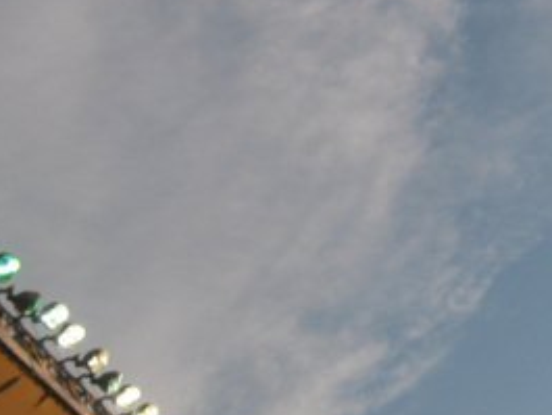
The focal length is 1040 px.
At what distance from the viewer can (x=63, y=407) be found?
17.6m

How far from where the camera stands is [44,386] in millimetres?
16977

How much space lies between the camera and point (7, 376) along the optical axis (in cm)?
1638

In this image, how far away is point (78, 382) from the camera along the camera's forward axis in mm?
18604

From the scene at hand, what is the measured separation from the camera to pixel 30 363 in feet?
54.2

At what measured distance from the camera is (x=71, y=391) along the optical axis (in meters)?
18.1

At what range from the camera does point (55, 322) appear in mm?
17950

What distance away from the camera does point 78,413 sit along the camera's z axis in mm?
17887
